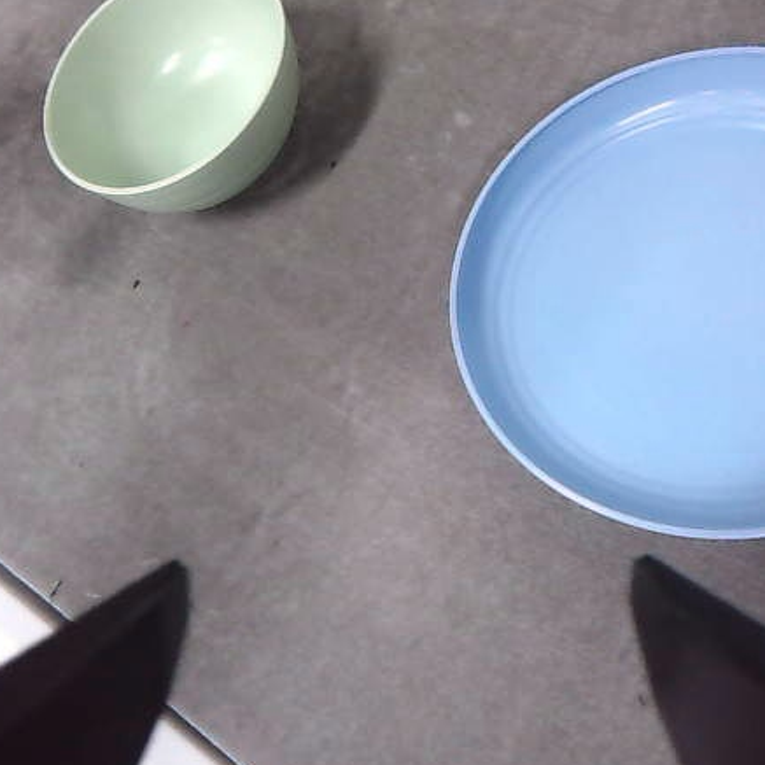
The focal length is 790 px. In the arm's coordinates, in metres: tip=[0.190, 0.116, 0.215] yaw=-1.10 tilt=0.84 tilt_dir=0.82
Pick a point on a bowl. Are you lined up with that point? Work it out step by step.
Bowl: at (172, 91)
Spot straight below the gripper: (595, 670)
Offset right in the image ≈ -0.200 m
Offset up in the image ≈ 0.305 m
Image right, in the arm's axes = (cos(yaw), sin(yaw)) = (cos(-1.10), sin(-1.10)) = (0.454, -0.891)
Image up, in the arm's axes = (-sin(yaw), cos(yaw)) = (0.891, 0.454)
Move = offset right × image right + offset up × image up = -0.200 × (0.454, -0.891) + 0.305 × (0.891, 0.454) = (0.181, 0.317) m
New position = tip + move = (0.190, 0.116) + (0.181, 0.317) = (0.371, 0.433) m
Distance to move = √(0.181² + 0.317²) = 0.365 m
Lined up (within 0.02 m)? 0.365 ≥ 0.02, so no
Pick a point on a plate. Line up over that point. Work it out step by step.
Plate: at (720, 284)
Spot straight below the gripper: (595, 670)
Offset right in the image ≈ 0.063 m
Offset up in the image ≈ 0.144 m
Image right, in the arm's axes = (cos(yaw), sin(yaw)) = (cos(-1.10), sin(-1.10)) = (0.454, -0.891)
Image up, in the arm's axes = (-sin(yaw), cos(yaw)) = (0.891, 0.454)
Move = offset right × image right + offset up × image up = 0.063 × (0.454, -0.891) + 0.144 × (0.891, 0.454) = (0.157, 0.009) m
New position = tip + move = (0.190, 0.116) + (0.157, 0.009) = (0.347, 0.125) m
Distance to move = √(0.157² + 0.009²) = 0.157 m
Lined up before the move (within 0.02 m)? 0.157 ≥ 0.02, so no
